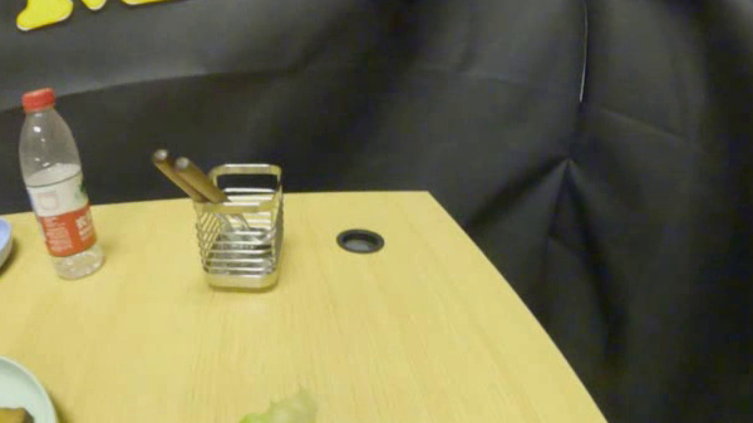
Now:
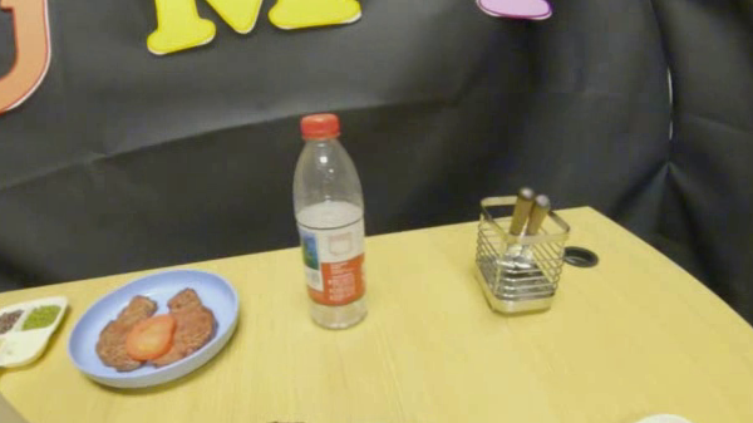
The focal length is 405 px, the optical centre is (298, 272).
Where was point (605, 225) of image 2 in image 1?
[431, 214]
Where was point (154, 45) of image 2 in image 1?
[22, 22]
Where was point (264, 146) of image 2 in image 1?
[99, 111]
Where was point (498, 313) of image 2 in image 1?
[209, 285]
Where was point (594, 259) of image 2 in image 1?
[378, 246]
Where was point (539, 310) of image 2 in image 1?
[253, 288]
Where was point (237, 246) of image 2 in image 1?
hidden
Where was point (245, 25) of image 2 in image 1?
[97, 2]
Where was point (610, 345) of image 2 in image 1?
[314, 342]
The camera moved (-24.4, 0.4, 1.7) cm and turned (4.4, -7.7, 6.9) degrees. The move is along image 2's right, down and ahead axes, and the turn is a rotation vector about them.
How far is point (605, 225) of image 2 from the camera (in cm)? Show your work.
Same point in image 1: (431, 214)
Lens distortion: too large to triangulate
Depth by eye: about 53.9 cm
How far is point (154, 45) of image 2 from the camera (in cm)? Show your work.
Same point in image 1: (22, 22)
Lens distortion: too large to triangulate
Depth by eye: about 51.8 cm
